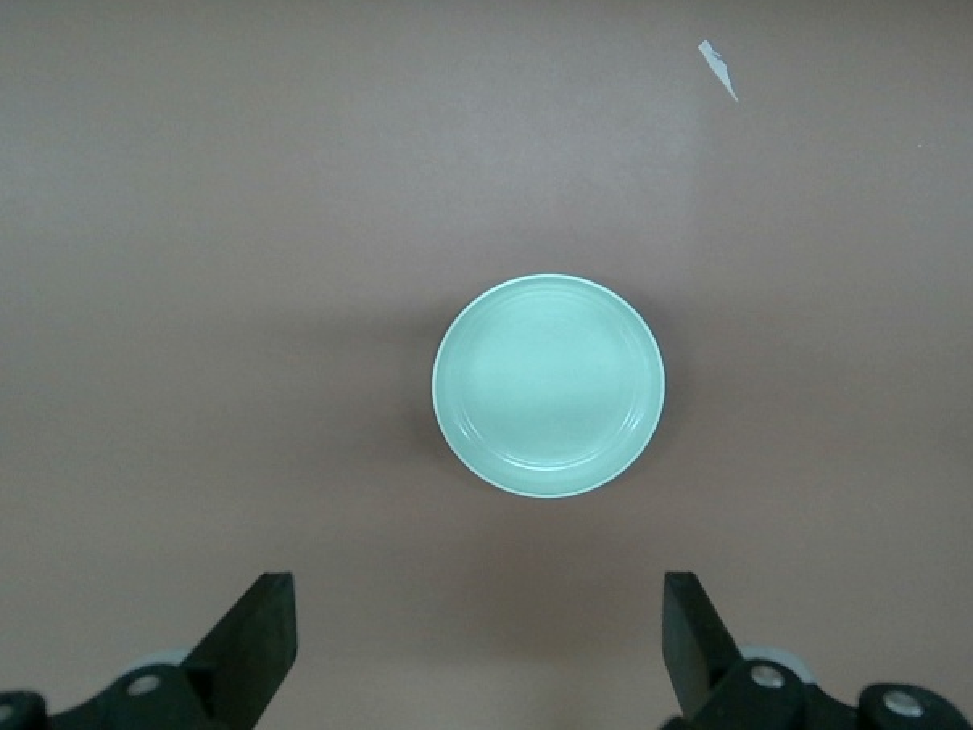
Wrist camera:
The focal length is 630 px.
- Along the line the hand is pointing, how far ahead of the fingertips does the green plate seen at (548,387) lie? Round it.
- around 39 centimeters
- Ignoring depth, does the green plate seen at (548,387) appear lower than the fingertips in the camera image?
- no
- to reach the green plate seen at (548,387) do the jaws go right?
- yes
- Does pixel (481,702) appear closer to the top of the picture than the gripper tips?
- no
